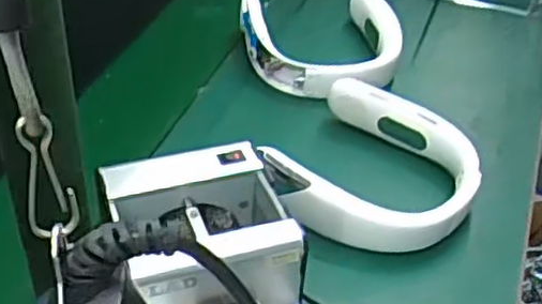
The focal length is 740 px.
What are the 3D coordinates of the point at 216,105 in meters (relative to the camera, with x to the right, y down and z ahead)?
(-0.067, -0.056, 0.918)

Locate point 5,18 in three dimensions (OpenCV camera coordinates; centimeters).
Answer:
(-6.0, -3.0, 16.5)

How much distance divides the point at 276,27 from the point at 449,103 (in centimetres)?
29.0

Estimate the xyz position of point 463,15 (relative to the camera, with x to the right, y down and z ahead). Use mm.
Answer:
(276, -195, 1131)

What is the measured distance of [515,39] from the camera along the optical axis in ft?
3.556

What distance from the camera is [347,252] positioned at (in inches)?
28.68

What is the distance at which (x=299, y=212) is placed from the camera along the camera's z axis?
2.390 feet

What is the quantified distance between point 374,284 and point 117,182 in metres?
0.285

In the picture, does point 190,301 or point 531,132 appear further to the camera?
point 531,132

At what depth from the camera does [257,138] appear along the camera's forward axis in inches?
34.81

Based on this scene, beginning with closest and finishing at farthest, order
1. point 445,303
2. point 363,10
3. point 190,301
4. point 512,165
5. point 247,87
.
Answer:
point 190,301 < point 445,303 < point 512,165 < point 247,87 < point 363,10

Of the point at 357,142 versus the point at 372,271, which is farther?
the point at 357,142

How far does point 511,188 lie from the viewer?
32.16 inches

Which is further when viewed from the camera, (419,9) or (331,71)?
(419,9)

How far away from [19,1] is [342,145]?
734mm

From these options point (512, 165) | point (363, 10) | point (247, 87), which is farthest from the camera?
point (363, 10)

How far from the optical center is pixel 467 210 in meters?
0.751

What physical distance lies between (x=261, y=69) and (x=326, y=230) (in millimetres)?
313

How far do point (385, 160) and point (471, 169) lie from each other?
11.8cm

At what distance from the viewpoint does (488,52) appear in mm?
1076

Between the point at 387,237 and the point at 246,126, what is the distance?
0.247 meters

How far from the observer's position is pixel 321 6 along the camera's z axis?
112.5 centimetres

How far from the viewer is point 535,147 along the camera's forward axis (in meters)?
0.886
